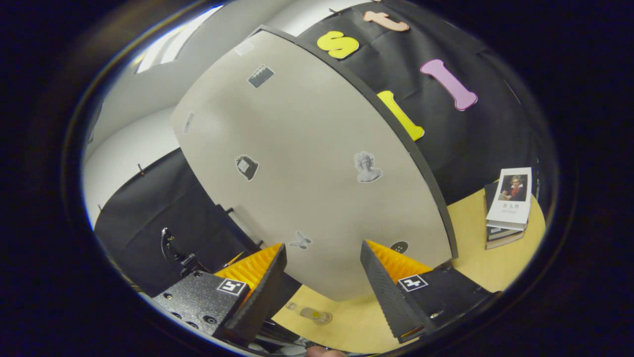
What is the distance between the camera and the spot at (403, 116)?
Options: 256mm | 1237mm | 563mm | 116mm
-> 563mm
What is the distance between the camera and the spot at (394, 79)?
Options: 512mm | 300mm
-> 512mm
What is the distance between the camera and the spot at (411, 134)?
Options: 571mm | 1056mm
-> 571mm
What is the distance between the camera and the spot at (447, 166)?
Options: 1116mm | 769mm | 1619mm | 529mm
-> 529mm
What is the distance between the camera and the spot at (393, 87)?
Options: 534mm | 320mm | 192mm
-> 534mm
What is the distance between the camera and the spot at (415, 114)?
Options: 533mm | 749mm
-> 533mm
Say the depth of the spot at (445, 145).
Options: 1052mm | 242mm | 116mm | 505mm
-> 505mm
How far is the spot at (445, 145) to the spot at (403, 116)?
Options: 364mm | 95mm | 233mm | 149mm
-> 233mm
